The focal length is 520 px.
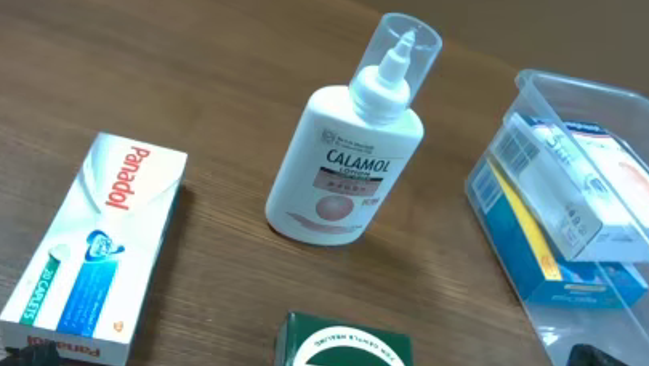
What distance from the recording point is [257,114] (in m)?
0.384

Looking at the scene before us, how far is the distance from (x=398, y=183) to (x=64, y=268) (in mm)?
234

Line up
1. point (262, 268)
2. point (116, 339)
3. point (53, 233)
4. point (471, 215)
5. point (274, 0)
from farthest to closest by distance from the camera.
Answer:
1. point (274, 0)
2. point (471, 215)
3. point (262, 268)
4. point (53, 233)
5. point (116, 339)

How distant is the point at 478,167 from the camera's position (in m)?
0.388

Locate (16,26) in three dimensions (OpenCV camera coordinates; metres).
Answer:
(-0.218, -0.111, 0.363)

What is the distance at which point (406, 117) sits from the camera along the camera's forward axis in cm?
26.0

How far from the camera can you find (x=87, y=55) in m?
0.366

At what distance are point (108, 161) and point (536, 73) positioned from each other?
27.2 cm

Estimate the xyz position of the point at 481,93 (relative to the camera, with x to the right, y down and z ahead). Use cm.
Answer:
(15.8, -9.0, 53.0)

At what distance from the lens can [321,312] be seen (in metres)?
0.281

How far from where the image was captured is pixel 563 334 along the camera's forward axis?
0.327 metres

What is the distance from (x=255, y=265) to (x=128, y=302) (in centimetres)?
8.2

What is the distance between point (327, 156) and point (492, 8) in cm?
40.3

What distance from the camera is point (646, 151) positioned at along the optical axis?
0.381m

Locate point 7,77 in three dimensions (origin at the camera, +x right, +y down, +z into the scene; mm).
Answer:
(-201, -66, 324)

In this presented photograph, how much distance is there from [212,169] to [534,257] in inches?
8.18

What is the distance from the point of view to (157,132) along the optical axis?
1.100ft

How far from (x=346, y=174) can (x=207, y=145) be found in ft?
0.385

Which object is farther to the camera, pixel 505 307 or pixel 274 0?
pixel 274 0

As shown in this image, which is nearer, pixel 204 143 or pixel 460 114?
pixel 204 143

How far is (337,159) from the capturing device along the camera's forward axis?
262 mm

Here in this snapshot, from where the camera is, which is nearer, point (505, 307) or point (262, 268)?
point (262, 268)

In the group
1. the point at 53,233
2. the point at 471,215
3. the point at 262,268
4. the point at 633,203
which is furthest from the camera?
the point at 471,215
